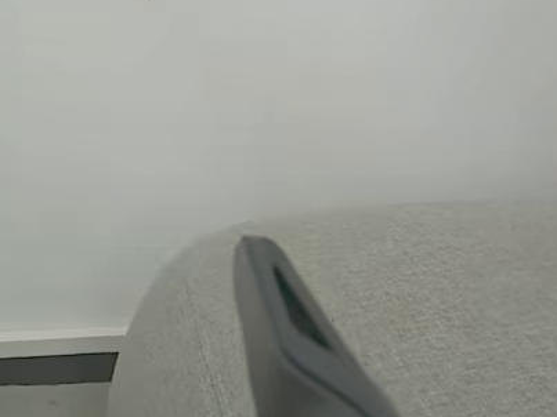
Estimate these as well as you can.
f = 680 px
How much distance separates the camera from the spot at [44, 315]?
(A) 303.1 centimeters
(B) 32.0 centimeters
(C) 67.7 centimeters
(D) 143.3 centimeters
(C)
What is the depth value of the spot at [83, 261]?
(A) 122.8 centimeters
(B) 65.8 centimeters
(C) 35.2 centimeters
(B)
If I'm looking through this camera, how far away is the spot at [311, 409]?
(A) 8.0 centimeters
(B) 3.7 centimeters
(A)
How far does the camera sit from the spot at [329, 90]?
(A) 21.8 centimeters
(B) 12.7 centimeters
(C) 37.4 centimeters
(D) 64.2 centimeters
(D)
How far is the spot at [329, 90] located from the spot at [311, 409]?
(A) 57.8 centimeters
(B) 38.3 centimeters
(A)
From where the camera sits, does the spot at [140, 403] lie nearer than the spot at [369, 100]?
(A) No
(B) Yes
(B)
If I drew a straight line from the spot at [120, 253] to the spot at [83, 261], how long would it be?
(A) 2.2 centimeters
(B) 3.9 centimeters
(B)
